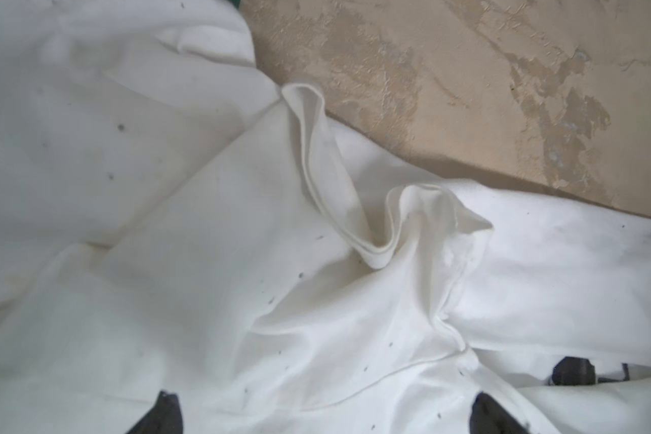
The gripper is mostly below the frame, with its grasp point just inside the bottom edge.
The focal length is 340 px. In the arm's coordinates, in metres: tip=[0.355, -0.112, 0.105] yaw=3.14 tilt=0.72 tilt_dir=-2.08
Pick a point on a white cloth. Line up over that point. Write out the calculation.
White cloth: at (275, 278)
Going straight down, the gripper lands at: (267, 356)
Gap right in the image ~ 0.002 m
Gap up in the image ~ 0.033 m
Image right, in the arm's axes = (cos(yaw), sin(yaw)) = (cos(3.14), sin(3.14)) = (-1.000, 0.002)
Image up, in the arm's axes = (-sin(yaw), cos(yaw)) = (-0.002, -1.000)
Move = gap right * image right + gap up * image up = 0.002 * (-1.000, 0.002) + 0.033 * (-0.002, -1.000) = (-0.002, -0.033) m
Target = tip + move = (0.355, -0.112) + (-0.002, -0.033) = (0.353, -0.145) m
Distance to move = sqrt((-0.002)**2 + (-0.033)**2) = 0.033 m
Already lined up (within 0.02 m)? 0.033 >= 0.02, so no
